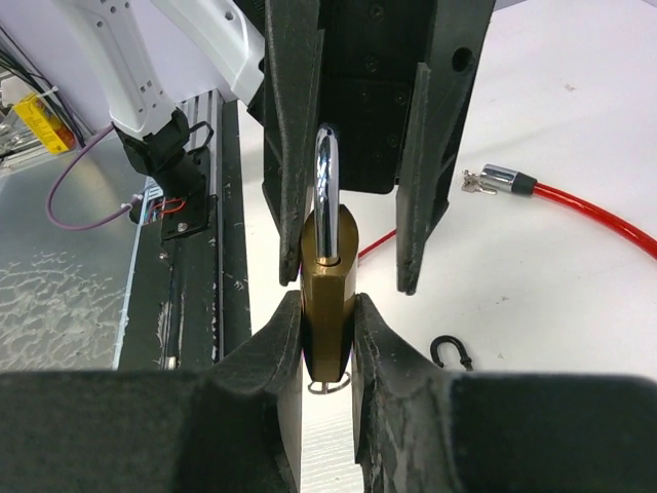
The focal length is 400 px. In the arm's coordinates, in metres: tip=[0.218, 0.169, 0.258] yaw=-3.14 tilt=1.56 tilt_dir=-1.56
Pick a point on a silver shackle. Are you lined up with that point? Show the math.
Silver shackle: pixel (325, 189)
Going straight down, the gripper lands at: (330, 301)
Error right in the picture: about 0.014 m
Error up in the picture: about -0.004 m
Picture right, in the arm's axes = (cos(yaw), sin(yaw)) = (cos(-3.14), sin(-3.14)) = (-1.000, -0.002)
Picture up, in the arm's axes = (-sin(yaw), cos(yaw)) = (0.002, -1.000)
Move = error right * picture right + error up * picture up = 0.014 * (-1.000, -0.002) + (-0.004) * (0.002, -1.000) = (-0.014, 0.004) m
New position = tip + move = (0.218, 0.169) + (-0.014, 0.004) = (0.204, 0.173) m
Distance to move = sqrt((-0.014)^2 + 0.004^2) = 0.015 m
Lined up (within 0.02 m)? 0.015 < 0.02, so yes
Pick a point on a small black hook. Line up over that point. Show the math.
Small black hook: pixel (437, 344)
Going straight down, the gripper lands at: (330, 301)
Error right in the picture: about 0.042 m
Error up in the picture: about 0.093 m (measured in the arm's xy plane; from this camera angle, the point appears below the landing spot)
Picture right, in the arm's axes = (cos(yaw), sin(yaw)) = (cos(-3.14), sin(-3.14)) = (-1.000, -0.002)
Picture up, in the arm's axes = (-sin(yaw), cos(yaw)) = (0.002, -1.000)
Move = error right * picture right + error up * picture up = 0.042 * (-1.000, -0.002) + 0.093 * (0.002, -1.000) = (-0.042, -0.093) m
New position = tip + move = (0.218, 0.169) + (-0.042, -0.093) = (0.176, 0.076) m
Distance to move = sqrt((-0.042)^2 + (-0.093)^2) = 0.102 m
Lined up to begin with (within 0.02 m)? 0.102 >= 0.02, so no
